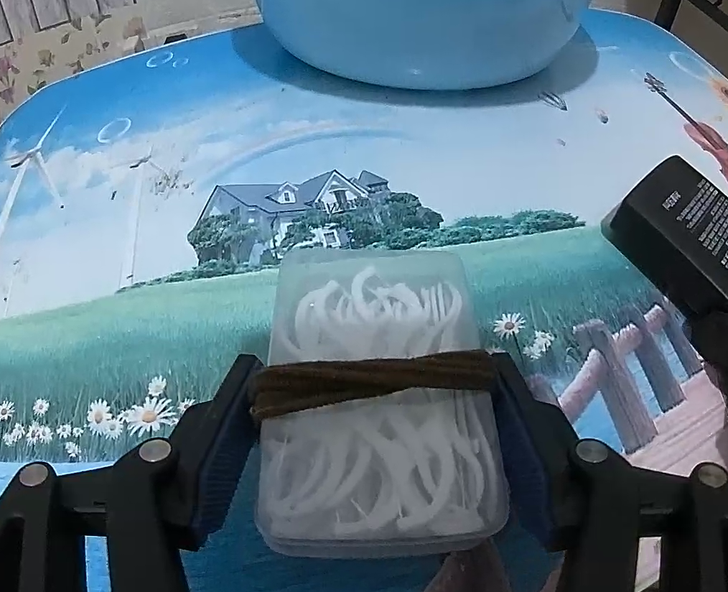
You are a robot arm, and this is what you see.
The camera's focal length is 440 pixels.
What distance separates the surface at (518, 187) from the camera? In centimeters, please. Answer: 17.0
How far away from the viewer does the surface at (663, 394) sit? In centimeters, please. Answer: 12.0
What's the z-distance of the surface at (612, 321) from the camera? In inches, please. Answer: 5.3
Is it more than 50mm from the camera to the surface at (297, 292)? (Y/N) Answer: Y
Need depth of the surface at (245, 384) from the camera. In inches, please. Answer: 4.0
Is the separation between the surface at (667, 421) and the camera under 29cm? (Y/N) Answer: Y
